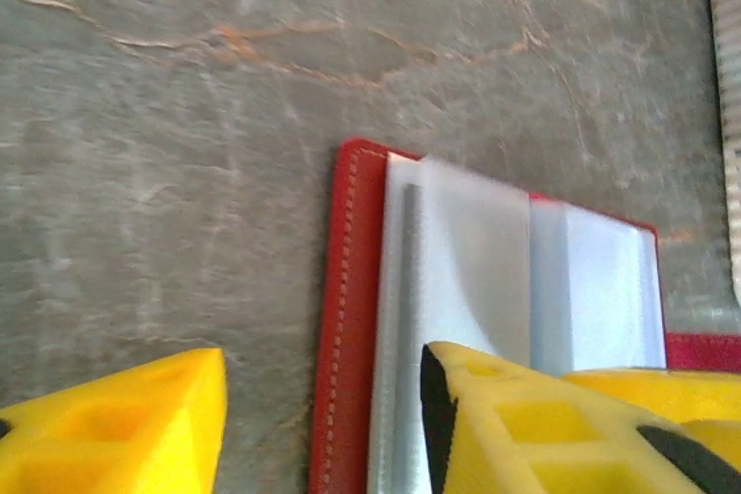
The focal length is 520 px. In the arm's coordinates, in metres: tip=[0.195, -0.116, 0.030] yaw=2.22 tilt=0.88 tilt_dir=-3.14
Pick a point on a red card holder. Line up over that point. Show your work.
Red card holder: at (354, 251)
Going straight down, the gripper lands at: (257, 358)
Gap right in the picture: about 0.025 m
Gap up in the picture: about 0.024 m
Picture right, in the arm's axes = (cos(yaw), sin(yaw)) = (cos(2.22), sin(2.22)) = (-0.605, 0.797)
Picture up, in the arm's axes = (-sin(yaw), cos(yaw)) = (-0.797, -0.605)
Move = gap right * picture right + gap up * picture up = 0.025 * (-0.605, 0.797) + 0.024 * (-0.797, -0.605) = (-0.034, 0.005) m
New position = tip + move = (0.195, -0.116) + (-0.034, 0.005) = (0.161, -0.111) m
Distance to move = sqrt((-0.034)^2 + 0.005^2) = 0.034 m
Lined up already (within 0.02 m)? 0.034 >= 0.02, so no
